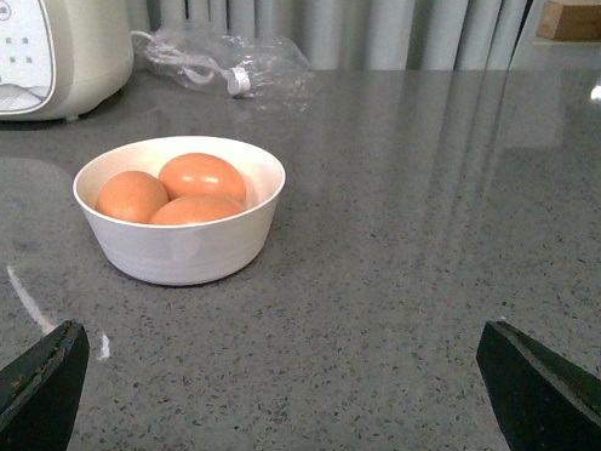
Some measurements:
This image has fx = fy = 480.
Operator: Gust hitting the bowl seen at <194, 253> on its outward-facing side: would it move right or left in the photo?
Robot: right
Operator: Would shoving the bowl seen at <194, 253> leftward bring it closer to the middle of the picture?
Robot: no
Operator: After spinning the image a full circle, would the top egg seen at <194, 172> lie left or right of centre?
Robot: left
